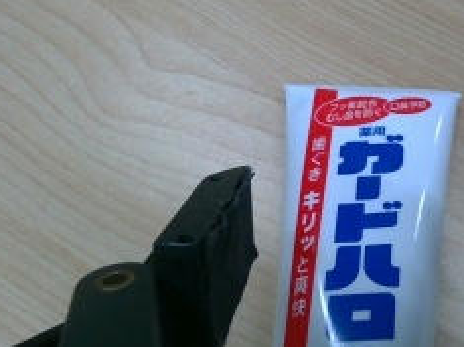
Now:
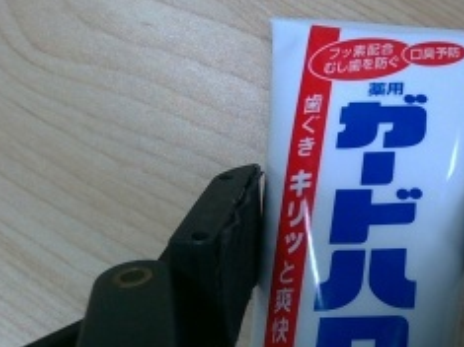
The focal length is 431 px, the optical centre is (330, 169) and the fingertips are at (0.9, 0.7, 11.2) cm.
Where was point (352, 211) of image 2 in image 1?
[350, 218]
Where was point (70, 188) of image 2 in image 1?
[128, 218]
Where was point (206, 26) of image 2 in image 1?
[234, 92]
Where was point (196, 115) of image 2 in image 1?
[227, 159]
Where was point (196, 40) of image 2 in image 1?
[227, 103]
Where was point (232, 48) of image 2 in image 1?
[254, 108]
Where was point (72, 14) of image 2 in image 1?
[132, 87]
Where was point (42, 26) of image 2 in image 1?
[109, 96]
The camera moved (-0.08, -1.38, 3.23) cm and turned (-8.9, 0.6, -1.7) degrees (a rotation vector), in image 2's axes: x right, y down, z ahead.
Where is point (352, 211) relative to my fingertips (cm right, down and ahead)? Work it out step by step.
Same point in image 1: (350, 218)
Lens distortion: small
Without the rotation = (350, 218) rotated by (8.9, -0.6, 1.7) degrees = (345, 151)
Parallax in y = 151 - 211 = -60 px
Pixels from centre = 151 - 169 = -18 px
Depth = (focal length * move down - pixels from centre * move ahead) / parallax = (431 * (-1.38) - (-18) * 3.23) / (-60) = (-594.78 - (-58.14)) / (-60) = -536.64 / (-60) = 8.9 cm
Right of the camera = (x - centre x) * depth / focal length = (352 - 330) * 8.9 / 431 = 0.5 cm
Down from the camera = (y - centre y) * depth / focal length = (211 - 169) * 8.9 / 431 = 0.9 cm
Offset = (right, down, depth) - fingertips = (0.5, 0.9, 8.9) - (0.9, 0.7, 11.2) = (-0.4, 0.2, -2.3) cm
Between the fingers? yes
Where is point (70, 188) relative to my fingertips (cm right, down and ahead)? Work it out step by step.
Same point in image 1: (128, 218)
Lens distortion: small
Without the rotation = (128, 218) rotated by (8.9, -0.6, 1.7) degrees = (123, 145)
Parallax in x = 123 - 70 = 53 px
Pixels from centre = 123 - 330 = -207 px
Depth = (focal length * move right - pixels from centre * move ahead) / parallax = (431 * (-0.08) - (-207) * 3.23) / 53 = (-34.48 - (-668.61)) / 53 = 634.13 / 53 = 12.0 cm
Right of the camera = (x - centre x) * depth / focal length = (70 - 330) * 12.0 / 431 = -7.2 cm
Down from the camera = (y - centre y) * depth / focal length = (188 - 169) * 12.0 / 431 = 0.5 cm
Offset = (right, down, depth) - fingertips = (-7.2, 0.5, 12.0) - (0.9, 0.7, 11.2) = (-8.1, -0.2, 0.8) cm
Between the fingers? no
